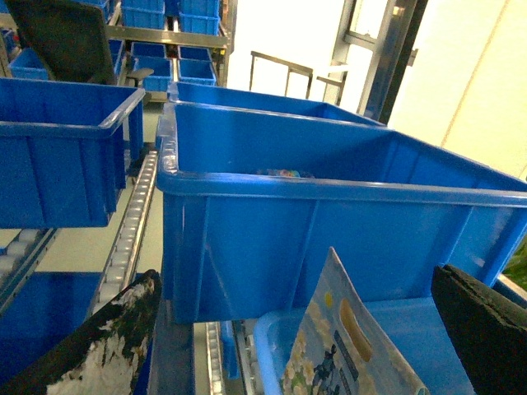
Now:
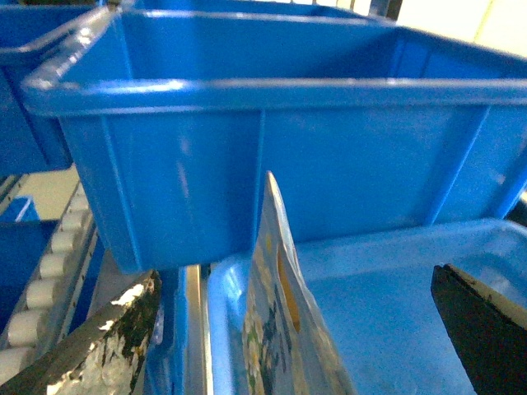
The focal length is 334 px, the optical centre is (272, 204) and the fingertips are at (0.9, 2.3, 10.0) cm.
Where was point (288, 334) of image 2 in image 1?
[353, 366]
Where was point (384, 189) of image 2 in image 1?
[393, 266]
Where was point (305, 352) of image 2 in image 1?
[379, 372]
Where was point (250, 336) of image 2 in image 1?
[295, 382]
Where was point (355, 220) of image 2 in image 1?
[370, 290]
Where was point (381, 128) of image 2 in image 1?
[396, 218]
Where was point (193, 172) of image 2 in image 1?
[257, 243]
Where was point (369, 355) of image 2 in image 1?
out of view
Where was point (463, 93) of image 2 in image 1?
[456, 196]
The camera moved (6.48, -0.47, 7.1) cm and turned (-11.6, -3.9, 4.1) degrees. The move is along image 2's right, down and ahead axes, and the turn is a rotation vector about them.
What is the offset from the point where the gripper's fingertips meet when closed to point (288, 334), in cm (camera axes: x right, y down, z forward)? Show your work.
Match in image 1: (353, 366)
Lens distortion: small
Corrected for the turn = (353, 366) rotated by (11.6, 3.9, -4.1) degrees = (379, 285)
Shift in x = 379 - 288 = 91 px
Pixels from centre = 379 - 272 = 107 px
Depth = (focal length * move right - pixels from centre * move ahead) / shift = (334 * 6.48 - 107 * 7.1) / 91 = (2164.32 - 759.7) / 91 = 1404.62 / 91 = 15.4 cm
Right of the camera = (x - centre x) * depth / focal length = (288 - 272) * 15.4 / 334 = 0.7 cm
Down from the camera = (y - centre y) * depth / focal length = (334 - 204) * 15.4 / 334 = 6.0 cm
Offset = (right, down, depth) - fingertips = (0.7, 6.0, 15.4) - (0.9, 2.3, 10.0) = (-0.2, 3.7, 5.4) cm
Between the fingers? no
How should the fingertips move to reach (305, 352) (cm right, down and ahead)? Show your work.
Match in image 1: (379, 372)
Lens distortion: small
Corrected for the turn = (379, 372) rotated by (11.6, 3.9, -4.1) degrees = (405, 289)
Shift in x = 405 - 305 = 100 px
Pixels from centre = 405 - 272 = 133 px
Depth = (focal length * move right - pixels from centre * move ahead) / shift = (334 * 6.48 - 133 * 7.1) / 100 = (2164.32 - 944.3) / 100 = 1220.02 / 100 = 12.2 cm
Right of the camera = (x - centre x) * depth / focal length = (305 - 272) * 12.2 / 334 = 1.2 cm
Down from the camera = (y - centre y) * depth / focal length = (352 - 204) * 12.2 / 334 = 5.4 cm
Offset = (right, down, depth) - fingertips = (1.2, 5.4, 12.2) - (0.9, 2.3, 10.0) = (0.3, 3.1, 2.2) cm
Between the fingers? no
